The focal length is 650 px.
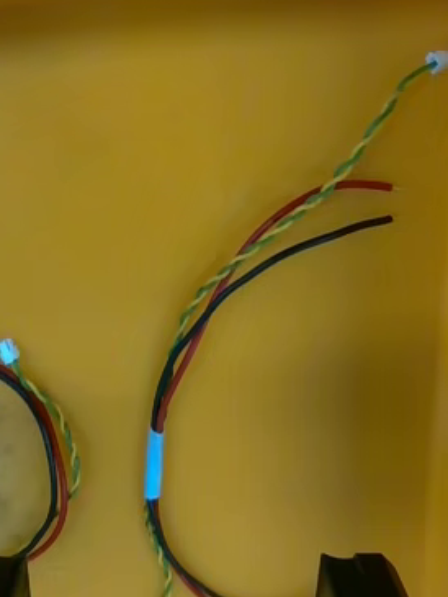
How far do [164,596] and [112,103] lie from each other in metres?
0.158

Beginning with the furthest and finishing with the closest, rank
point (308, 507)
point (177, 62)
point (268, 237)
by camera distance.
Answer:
point (308, 507) > point (268, 237) > point (177, 62)

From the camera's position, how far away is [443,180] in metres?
0.160

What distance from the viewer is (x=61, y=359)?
6.74 inches

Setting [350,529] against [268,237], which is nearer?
[268,237]

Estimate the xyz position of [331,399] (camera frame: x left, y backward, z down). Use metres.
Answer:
(-0.030, -0.186, 0.028)

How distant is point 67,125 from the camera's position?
0.474 ft

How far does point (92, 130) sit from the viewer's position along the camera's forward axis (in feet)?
0.477

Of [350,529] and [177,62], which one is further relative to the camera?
[350,529]

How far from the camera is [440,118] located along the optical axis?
153 mm

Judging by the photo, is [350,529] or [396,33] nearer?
[396,33]

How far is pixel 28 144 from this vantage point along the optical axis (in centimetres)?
14.5

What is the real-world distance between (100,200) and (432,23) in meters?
0.086

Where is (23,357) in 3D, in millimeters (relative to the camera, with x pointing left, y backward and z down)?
(53, -170, 16)

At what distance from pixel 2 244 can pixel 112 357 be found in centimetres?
4.2

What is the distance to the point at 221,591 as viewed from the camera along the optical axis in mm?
215

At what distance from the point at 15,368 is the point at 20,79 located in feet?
0.247

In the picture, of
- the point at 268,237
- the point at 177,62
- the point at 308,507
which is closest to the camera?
the point at 177,62

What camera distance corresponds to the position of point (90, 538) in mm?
200

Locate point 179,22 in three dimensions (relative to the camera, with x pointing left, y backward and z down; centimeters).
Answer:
(1.0, -13.8, -6.1)

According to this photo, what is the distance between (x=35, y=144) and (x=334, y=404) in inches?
4.23

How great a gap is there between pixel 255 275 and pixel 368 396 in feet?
0.167

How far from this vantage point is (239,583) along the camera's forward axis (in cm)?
21.4
